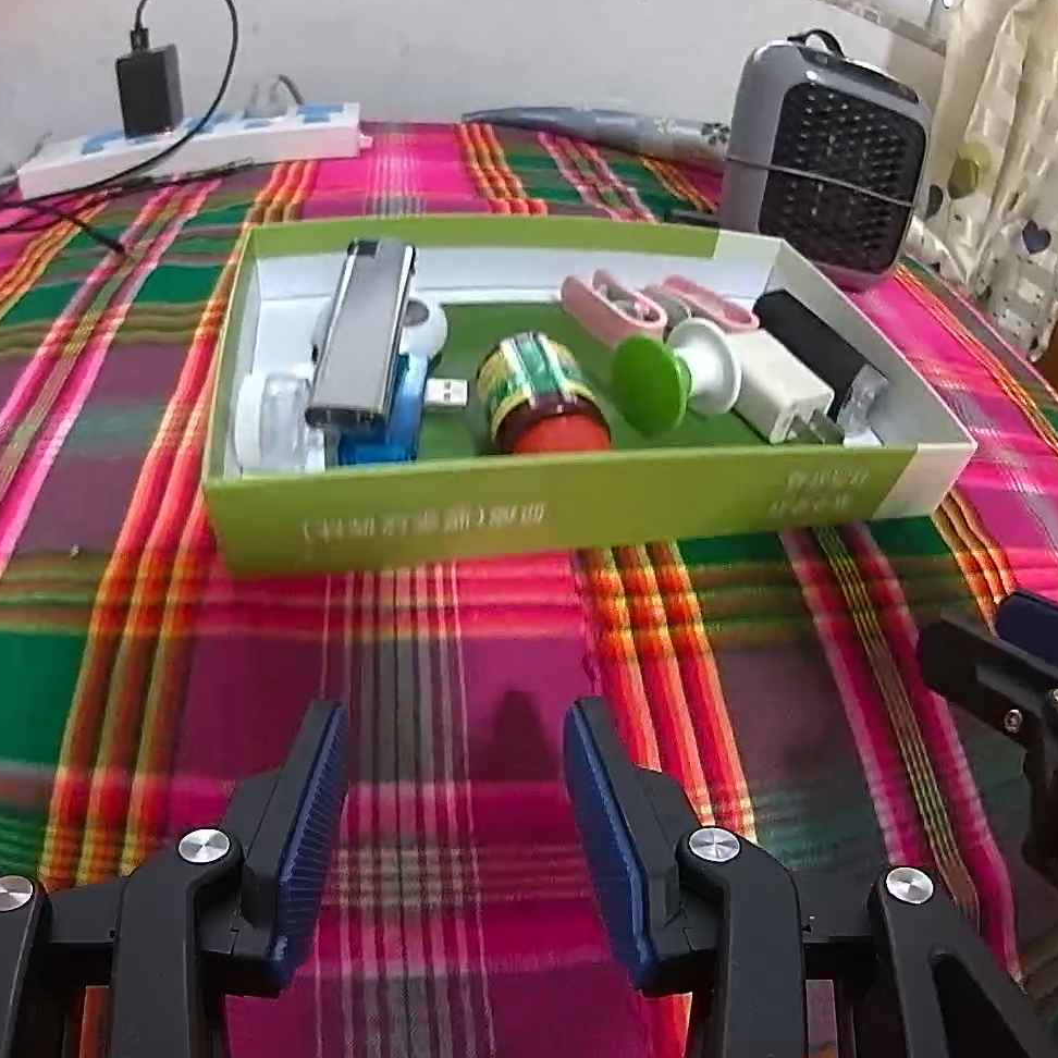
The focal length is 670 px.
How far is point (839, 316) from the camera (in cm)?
23.7
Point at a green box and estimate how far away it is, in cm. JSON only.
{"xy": [710, 479], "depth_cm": 16.3}
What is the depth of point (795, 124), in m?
0.25
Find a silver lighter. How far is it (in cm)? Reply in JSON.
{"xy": [358, 356], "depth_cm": 18.0}
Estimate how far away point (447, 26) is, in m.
0.50
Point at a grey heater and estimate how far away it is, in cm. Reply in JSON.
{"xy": [824, 160], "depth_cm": 26.0}
